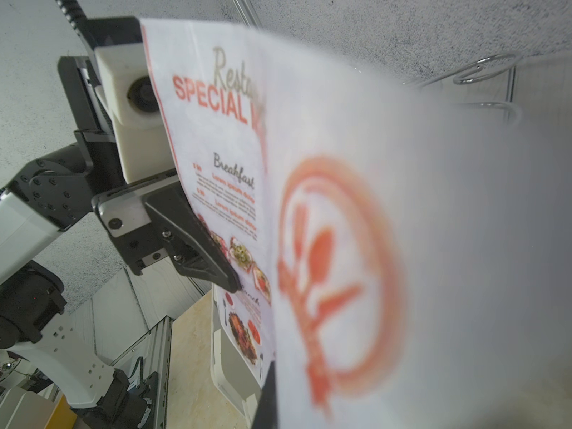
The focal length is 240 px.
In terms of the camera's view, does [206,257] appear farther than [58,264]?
No

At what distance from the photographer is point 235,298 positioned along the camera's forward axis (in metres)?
0.153

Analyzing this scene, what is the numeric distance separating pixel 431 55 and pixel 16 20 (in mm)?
790

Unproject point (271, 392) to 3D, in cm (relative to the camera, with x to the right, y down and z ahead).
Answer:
(-0.4, 5.0, 6.9)

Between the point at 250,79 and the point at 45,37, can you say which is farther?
the point at 45,37

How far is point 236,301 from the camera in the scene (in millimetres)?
153

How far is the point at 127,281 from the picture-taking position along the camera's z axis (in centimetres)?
71.6

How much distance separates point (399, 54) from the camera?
1.296ft

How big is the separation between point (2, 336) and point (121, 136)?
41.1 centimetres

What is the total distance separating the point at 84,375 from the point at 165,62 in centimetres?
57.8

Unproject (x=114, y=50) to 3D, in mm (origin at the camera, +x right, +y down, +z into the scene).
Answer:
(-73, -65, 106)

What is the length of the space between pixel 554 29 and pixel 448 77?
109 millimetres

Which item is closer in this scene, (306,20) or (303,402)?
(303,402)

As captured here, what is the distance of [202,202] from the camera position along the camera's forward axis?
122 mm

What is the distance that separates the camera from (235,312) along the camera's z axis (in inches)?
6.36

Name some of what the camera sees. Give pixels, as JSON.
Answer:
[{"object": "wire rack", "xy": [484, 68]}]

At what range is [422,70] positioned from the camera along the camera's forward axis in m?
0.378

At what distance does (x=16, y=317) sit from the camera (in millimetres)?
328
